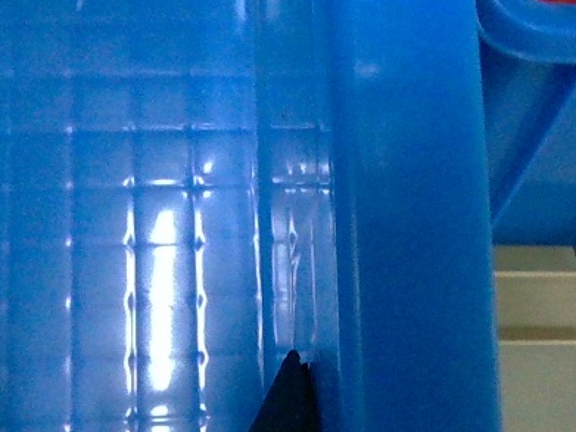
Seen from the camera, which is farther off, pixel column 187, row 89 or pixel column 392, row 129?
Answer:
Pixel column 187, row 89
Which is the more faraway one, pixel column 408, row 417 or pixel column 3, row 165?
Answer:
Pixel column 3, row 165
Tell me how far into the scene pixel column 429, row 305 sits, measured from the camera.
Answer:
~0.062 meters
